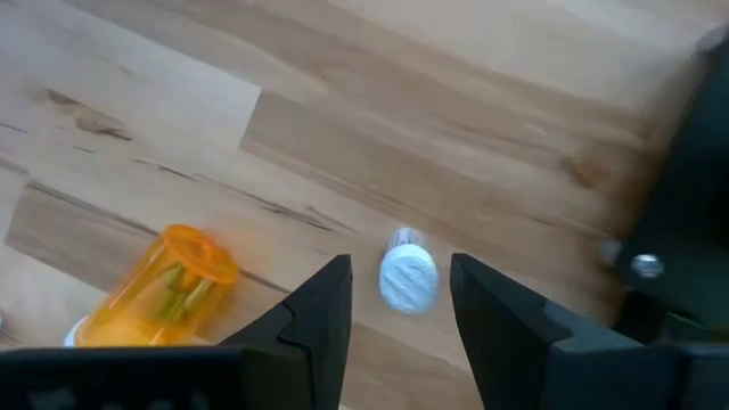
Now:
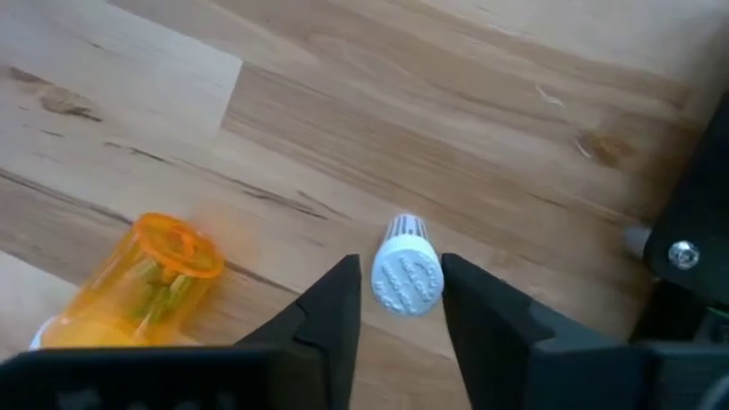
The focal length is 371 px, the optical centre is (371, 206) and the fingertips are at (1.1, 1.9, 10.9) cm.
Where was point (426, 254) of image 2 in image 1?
[425, 261]
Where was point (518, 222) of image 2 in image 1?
[508, 237]
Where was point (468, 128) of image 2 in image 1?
[463, 152]
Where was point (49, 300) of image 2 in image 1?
[70, 302]
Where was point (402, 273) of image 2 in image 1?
[403, 279]
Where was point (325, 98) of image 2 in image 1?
[335, 123]
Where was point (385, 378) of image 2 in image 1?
[385, 379]
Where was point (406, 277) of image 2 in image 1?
[406, 283]
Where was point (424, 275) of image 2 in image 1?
[422, 280]
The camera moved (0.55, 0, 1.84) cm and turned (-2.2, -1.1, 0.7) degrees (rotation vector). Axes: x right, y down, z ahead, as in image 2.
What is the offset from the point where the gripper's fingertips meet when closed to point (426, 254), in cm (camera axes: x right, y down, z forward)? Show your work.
Match in image 1: (425, 261)
Lens distortion: small, but there's too little parallax to triangulate reliably
Estimated depth ≈ 9.5 cm
Right of the camera = (x - centre x) * depth / focal length = (426 - 371) * 9.5 / 371 = 1.4 cm
Down from the camera = (y - centre y) * depth / focal length = (254 - 206) * 9.5 / 371 = 1.2 cm
From the fingertips = (right, down, depth) - fingertips = (1.4, 1.2, 9.5) - (1.1, 1.9, 10.9) = (0.3, -0.7, -1.4) cm
Between the fingers? maybe
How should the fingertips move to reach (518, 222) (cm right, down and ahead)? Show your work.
Match in image 1: (508, 237)
Lens distortion: small
With the camera's turn undone = (508, 237) rotated by (2.2, 1.1, -0.7) degrees = (516, 221)
Shift in x = 516 - 518 = -2 px, too small to triangulate
Estimated depth ≈ 16.1 cm
Right of the camera = (x - centre x) * depth / focal length = (518 - 371) * 16.1 / 371 = 6.4 cm
Down from the camera = (y - centre y) * depth / focal length = (222 - 206) * 16.1 / 371 = 0.7 cm
From the fingertips = (right, down, depth) - fingertips = (6.4, 0.7, 16.1) - (1.1, 1.9, 10.9) = (5.3, -1.2, 5.2) cm
Between the fingers? no
